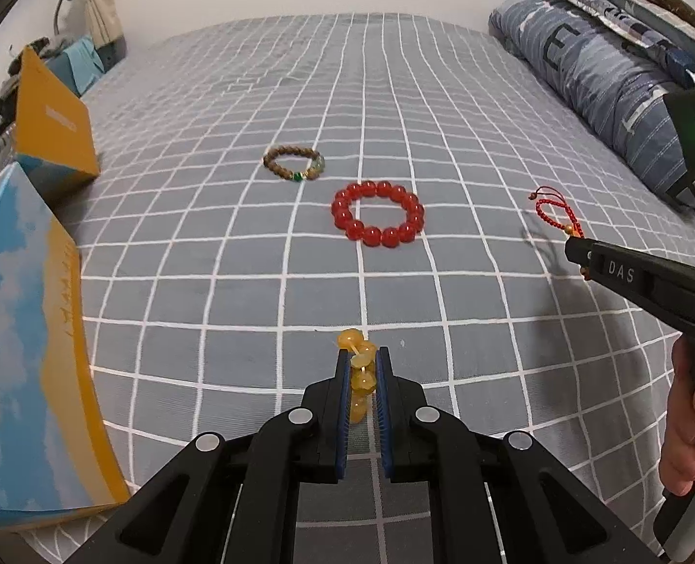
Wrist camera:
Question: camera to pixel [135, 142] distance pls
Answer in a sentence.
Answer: From where the picture was taken, pixel [135, 142] is about 330 mm away.

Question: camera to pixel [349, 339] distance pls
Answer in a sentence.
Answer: From where the picture was taken, pixel [349, 339] is about 126 mm away.

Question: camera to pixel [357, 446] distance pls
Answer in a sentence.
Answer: From where the picture was taken, pixel [357, 446] is about 138 mm away.

